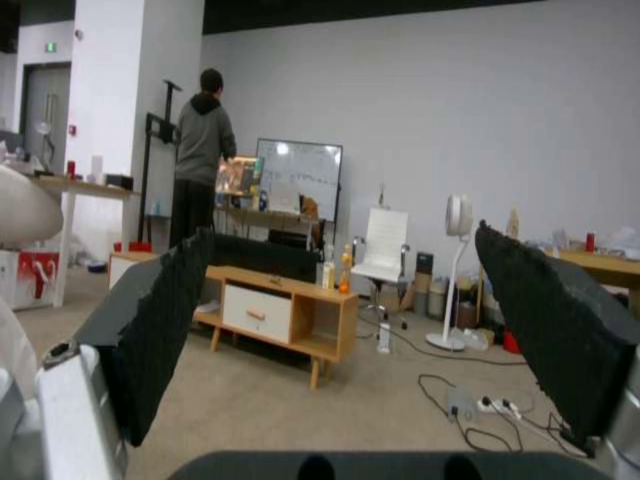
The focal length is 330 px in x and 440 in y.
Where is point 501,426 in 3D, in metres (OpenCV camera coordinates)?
(0.884, 0.715, 1.609)

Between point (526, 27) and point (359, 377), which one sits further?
point (526, 27)

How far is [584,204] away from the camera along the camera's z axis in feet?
12.420

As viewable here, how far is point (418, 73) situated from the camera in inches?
176.98

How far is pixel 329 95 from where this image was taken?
493.2 centimetres

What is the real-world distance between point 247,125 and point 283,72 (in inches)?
34.71

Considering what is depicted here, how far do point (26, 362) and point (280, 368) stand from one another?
134.2 cm

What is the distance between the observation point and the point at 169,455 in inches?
43.62

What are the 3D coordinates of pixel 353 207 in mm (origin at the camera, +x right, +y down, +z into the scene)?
(439, -326, 4774)

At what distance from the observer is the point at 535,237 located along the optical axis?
12.756 ft

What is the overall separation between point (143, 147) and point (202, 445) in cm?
360.0

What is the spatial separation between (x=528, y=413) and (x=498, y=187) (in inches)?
111.41

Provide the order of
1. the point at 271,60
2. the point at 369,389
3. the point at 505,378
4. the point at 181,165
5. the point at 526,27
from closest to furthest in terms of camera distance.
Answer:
the point at 369,389, the point at 505,378, the point at 181,165, the point at 526,27, the point at 271,60

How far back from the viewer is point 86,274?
3373 mm

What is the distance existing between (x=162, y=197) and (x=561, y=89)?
508.6 cm

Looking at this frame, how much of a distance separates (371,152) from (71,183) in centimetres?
352.2

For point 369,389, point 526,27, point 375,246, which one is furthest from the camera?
point 526,27

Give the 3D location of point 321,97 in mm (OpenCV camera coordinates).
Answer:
(-34, -1596, 4969)

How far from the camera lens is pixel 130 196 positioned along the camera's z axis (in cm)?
278.8

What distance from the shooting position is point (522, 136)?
4.046 meters

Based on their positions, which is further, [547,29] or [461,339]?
[547,29]

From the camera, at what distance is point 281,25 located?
5194mm

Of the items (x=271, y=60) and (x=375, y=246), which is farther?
(x=271, y=60)
